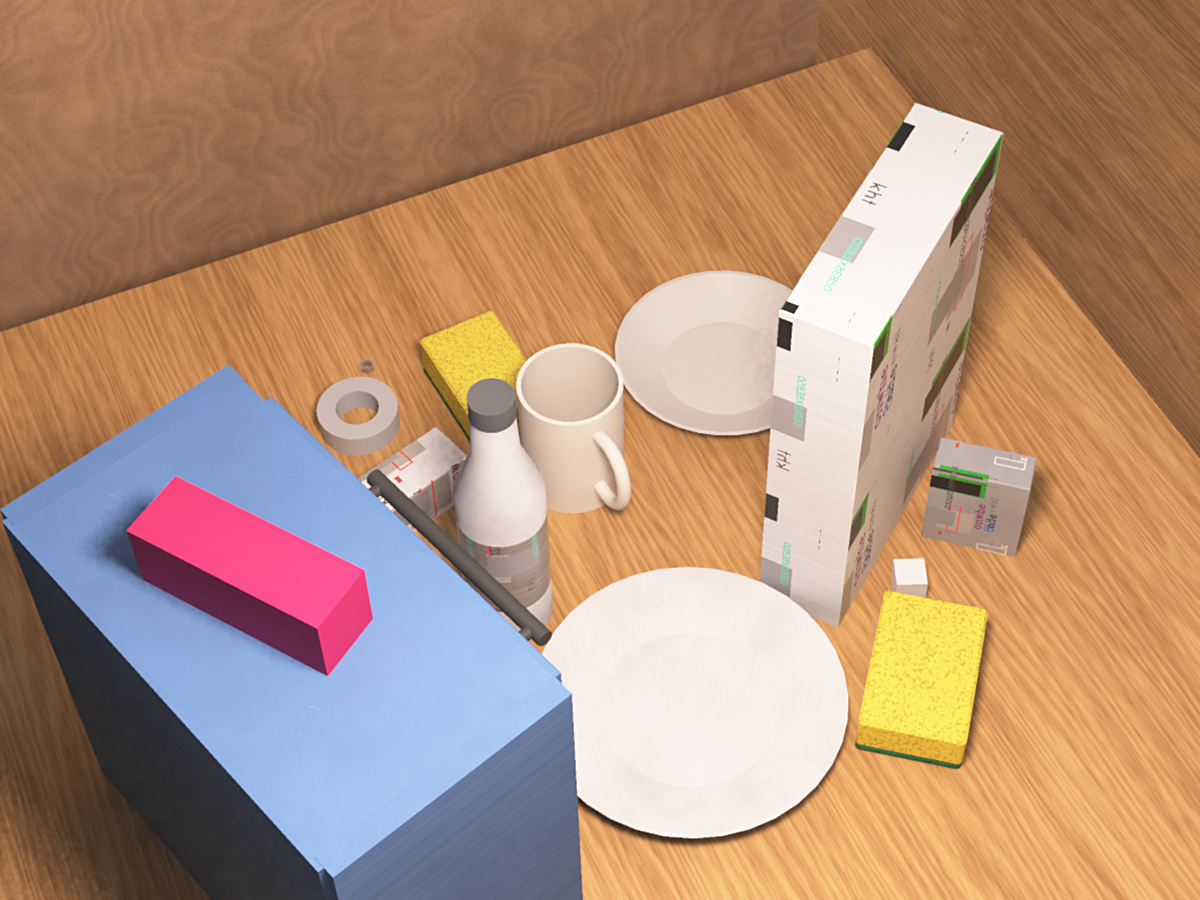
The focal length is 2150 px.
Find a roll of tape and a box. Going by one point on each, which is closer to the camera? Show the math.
Roll of tape: at (363, 433), depth ≈ 157.1 cm
Box: at (874, 359), depth ≈ 126.3 cm
Compare the depths: 126.3 < 157.1
Closer to the camera: box
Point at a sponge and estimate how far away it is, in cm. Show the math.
Position in the image: (922, 680)
Edges: (907, 758), (938, 600)
Size in pixels = √((938 - 907)² + (758 - 600)²) = 161 px
Actual size ≈ 11.2 cm
Distance = focal length · actual size / size in pixels = 2150 · 11.2 / 161 = 149.6 cm
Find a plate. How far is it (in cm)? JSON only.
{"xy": [704, 351], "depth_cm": 163.4}
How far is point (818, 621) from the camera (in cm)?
148.5
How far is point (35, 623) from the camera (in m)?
1.496
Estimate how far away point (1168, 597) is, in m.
1.492
